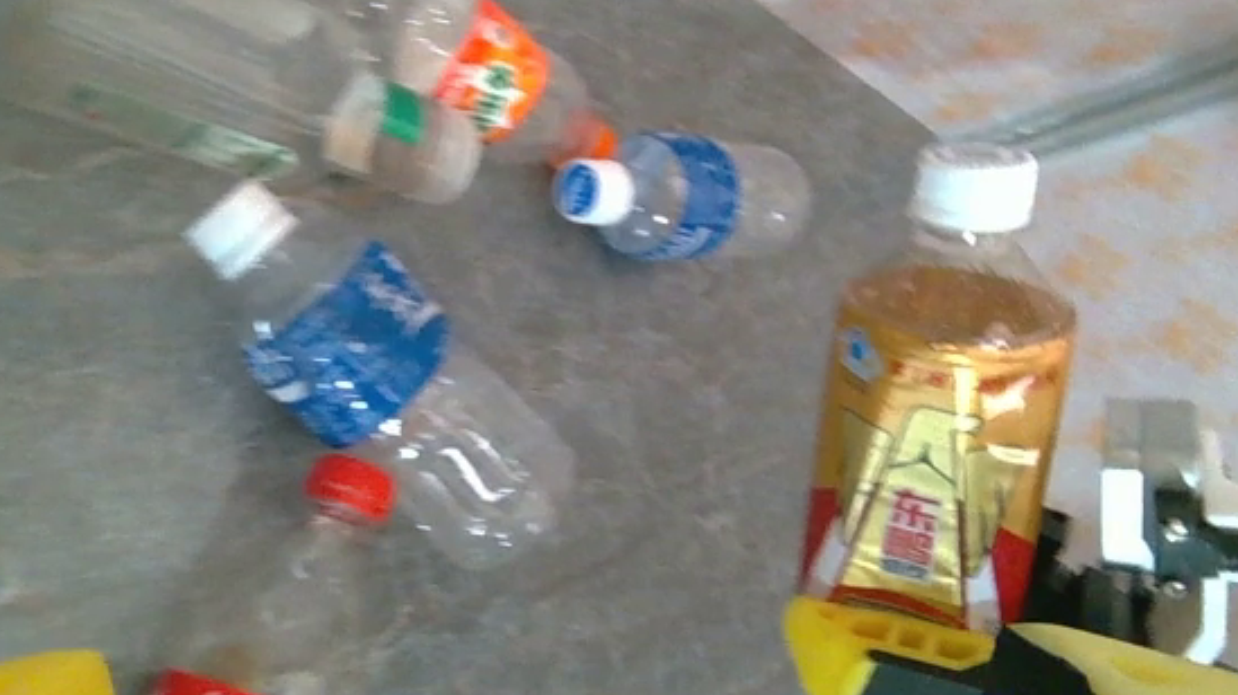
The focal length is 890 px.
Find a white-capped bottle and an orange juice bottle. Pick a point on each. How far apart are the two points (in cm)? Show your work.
White-capped bottle: at (684, 195), depth: about 42.4 cm
Orange juice bottle: at (954, 335), depth: about 23.8 cm
Offset in the image plane: about 8.0 cm
Depth offset = 42.4 - 23.8 = 18.6 cm
Straight-line distance = sqrt(offset in the image plane^2 + depth offset^2) = sqrt(8.0^2 + 18.6^2) = 20.2 cm
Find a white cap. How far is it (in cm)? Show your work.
Pixel: (975, 188)
Edges: (969, 228), (979, 145)
Size in pixels = sqrt((979 - 969)^2 + (228 - 145)^2) = 84 px
True size: about 2.3 cm
Distance = focal length * true size / size in pixels = 890 * 2.3 / 84 = 24.4 cm
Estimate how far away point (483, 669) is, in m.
0.370
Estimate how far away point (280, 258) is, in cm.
29.2
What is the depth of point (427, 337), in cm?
30.6
